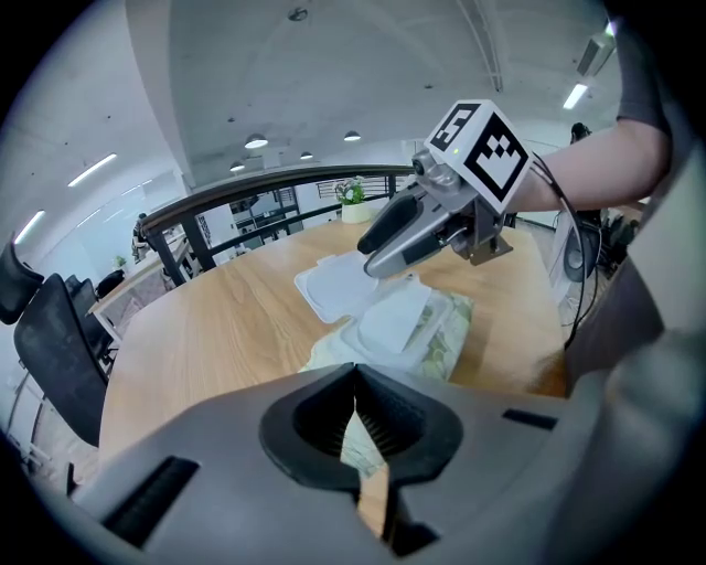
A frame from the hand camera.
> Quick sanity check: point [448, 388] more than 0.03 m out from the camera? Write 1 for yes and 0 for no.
1
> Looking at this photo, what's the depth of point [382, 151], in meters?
roughly 4.580 m
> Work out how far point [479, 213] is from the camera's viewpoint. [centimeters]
roughly 12.0 cm
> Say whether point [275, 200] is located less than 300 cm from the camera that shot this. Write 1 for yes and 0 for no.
0
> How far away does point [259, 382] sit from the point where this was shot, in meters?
roughly 0.163 m
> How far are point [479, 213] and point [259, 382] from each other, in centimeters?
roughly 28.6 cm
